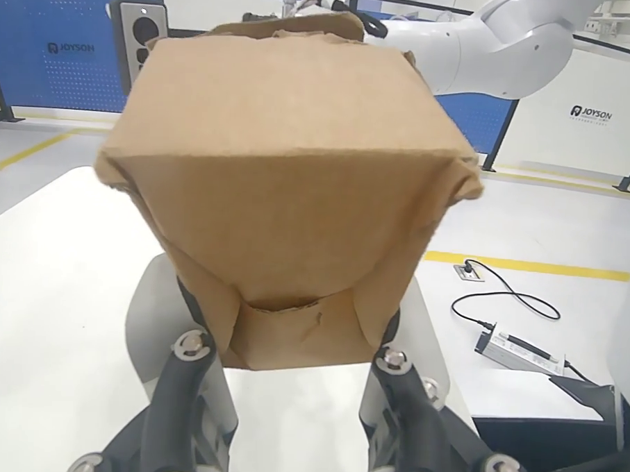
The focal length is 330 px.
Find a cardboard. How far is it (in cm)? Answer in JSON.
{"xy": [295, 172], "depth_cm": 5.9}
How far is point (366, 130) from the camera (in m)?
0.061
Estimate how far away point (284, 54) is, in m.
0.079
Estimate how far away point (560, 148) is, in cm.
292.0
